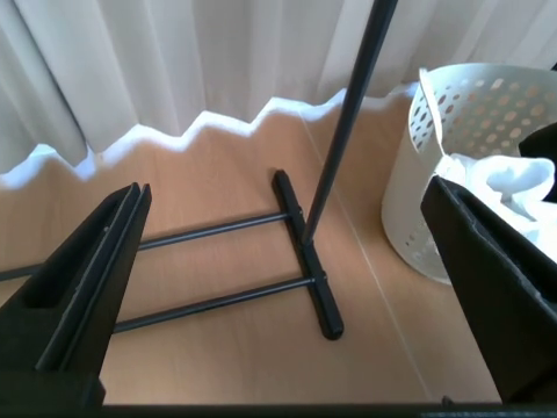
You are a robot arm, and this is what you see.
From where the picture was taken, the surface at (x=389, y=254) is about 88.3 cm away.
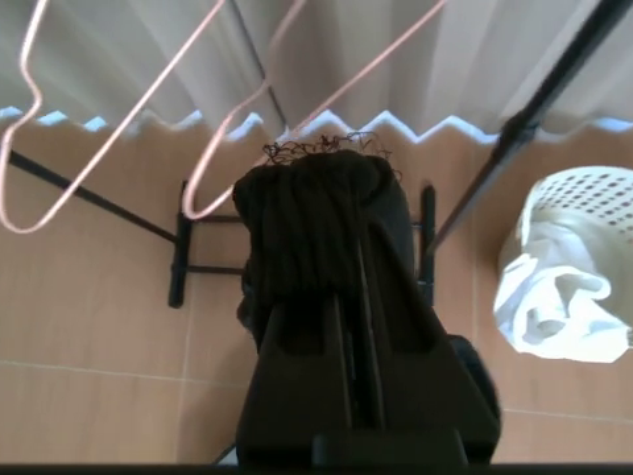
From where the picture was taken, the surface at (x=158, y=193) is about 143.1 cm away.
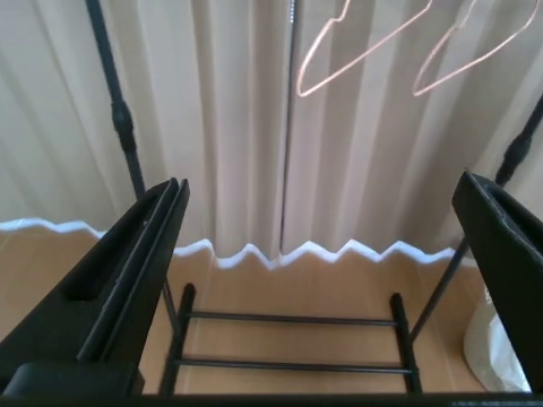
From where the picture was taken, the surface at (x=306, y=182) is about 124.9 cm away.
